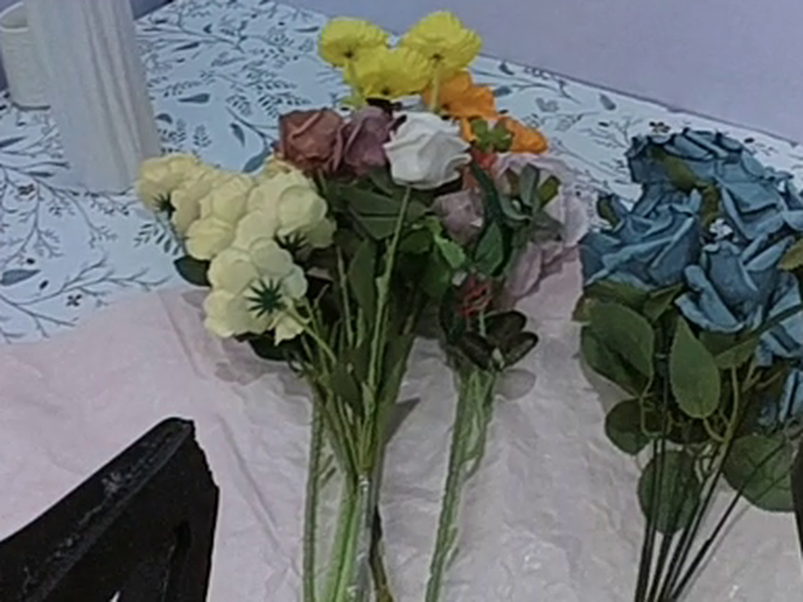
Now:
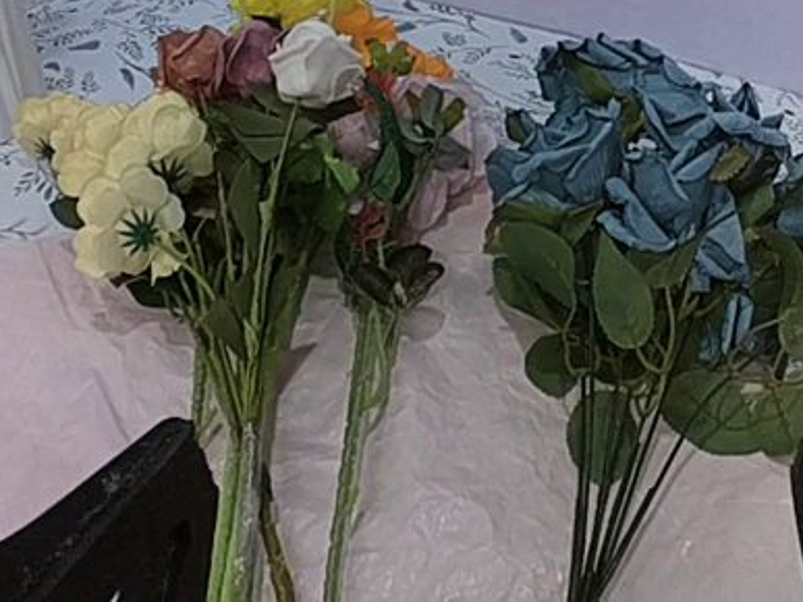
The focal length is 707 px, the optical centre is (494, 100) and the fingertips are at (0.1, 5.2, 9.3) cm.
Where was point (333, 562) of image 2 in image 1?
[432, 591]
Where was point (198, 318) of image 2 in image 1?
[317, 376]
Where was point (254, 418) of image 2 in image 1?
[369, 467]
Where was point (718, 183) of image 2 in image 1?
[785, 271]
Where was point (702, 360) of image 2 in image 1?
[761, 425]
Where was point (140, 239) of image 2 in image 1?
[265, 304]
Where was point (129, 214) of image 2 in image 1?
[257, 282]
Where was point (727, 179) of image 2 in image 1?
[792, 268]
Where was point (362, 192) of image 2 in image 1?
[466, 265]
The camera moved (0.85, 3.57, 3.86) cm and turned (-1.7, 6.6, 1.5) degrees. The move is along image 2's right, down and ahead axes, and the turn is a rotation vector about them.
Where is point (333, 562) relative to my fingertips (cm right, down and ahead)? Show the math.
In image 1: (432, 591)
Lens distortion: too large to triangulate
Depth ≈ 21.8 cm
Right of the camera ≈ -5.9 cm
Down from the camera ≈ 17.0 cm
From the fingertips = (right, down, depth) − fingertips = (-5.9, 17.0, 21.8) − (0.1, 5.2, 9.3) = (-6.0, 11.8, 12.5) cm
Between the fingers? no
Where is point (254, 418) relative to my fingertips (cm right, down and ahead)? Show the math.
In image 1: (369, 467)
Lens distortion: too large to triangulate
Depth ≈ 24.9 cm
Right of the camera ≈ -9.5 cm
Down from the camera ≈ 12.5 cm
From the fingertips = (right, down, depth) − fingertips = (-9.5, 12.5, 24.9) − (0.1, 5.2, 9.3) = (-9.6, 7.3, 15.6) cm
Between the fingers? no
